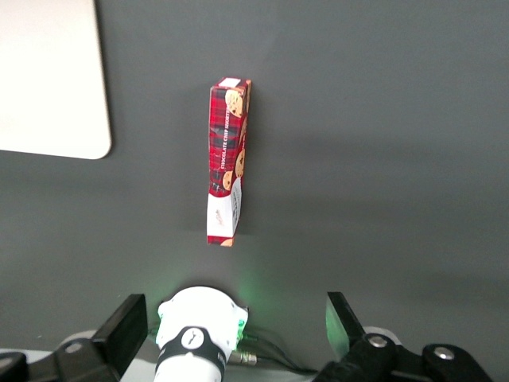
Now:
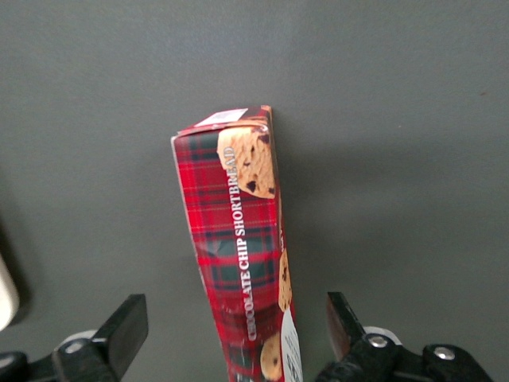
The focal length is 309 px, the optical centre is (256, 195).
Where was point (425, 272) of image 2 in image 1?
[306, 175]
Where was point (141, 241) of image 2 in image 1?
[177, 129]
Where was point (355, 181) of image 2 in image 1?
[281, 123]
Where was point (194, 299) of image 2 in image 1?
[195, 164]
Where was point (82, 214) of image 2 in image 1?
[152, 110]
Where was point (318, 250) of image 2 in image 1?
[258, 152]
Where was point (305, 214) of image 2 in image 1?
[256, 133]
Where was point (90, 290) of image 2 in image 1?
[146, 149]
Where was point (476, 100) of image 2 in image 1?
[338, 99]
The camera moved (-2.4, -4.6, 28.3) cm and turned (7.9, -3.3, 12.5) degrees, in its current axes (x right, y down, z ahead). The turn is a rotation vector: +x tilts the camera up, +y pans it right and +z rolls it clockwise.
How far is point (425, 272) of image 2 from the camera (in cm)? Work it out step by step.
Match in image 1: (306, 175)
Lens distortion: small
Corrected for the turn = (306, 175) rotated by (-7.9, 3.3, -12.5) degrees = (323, 205)
Shift in x = 323 - 425 = -102 px
Pixels from centre = 323 - 256 = 67 px
Depth = (focal length * move right - pixels from centre * move ahead) / shift = (309 * (-2.4) - 67 * 28.3) / (-102) = (-741.6 - 1896.1) / (-102) = -2637.7 / (-102) = 25.9 cm
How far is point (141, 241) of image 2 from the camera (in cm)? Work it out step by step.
Match in image 1: (177, 129)
Lens distortion: small
Corrected for the turn = (177, 129) rotated by (-7.9, 3.3, -12.5) degrees = (189, 189)
Shift in y = 189 - 241 = -52 px
Pixels from centre = 189 - 195 = -6 px
Depth = (focal length * move down - pixels from centre * move ahead) / shift = (309 * (-4.6) - (-6) * 28.3) / (-52) = (-1421.4 - (-169.8)) / (-52) = -1251.6 / (-52) = 24.1 cm
